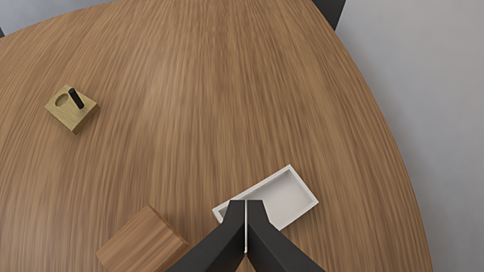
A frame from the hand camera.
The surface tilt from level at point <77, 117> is 1°.
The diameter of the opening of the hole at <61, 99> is 2.2 cm.
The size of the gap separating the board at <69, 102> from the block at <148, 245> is 13.9 cm.
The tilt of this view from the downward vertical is 33°.
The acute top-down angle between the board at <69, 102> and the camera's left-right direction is 27°.
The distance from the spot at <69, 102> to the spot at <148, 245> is 21.2 cm.
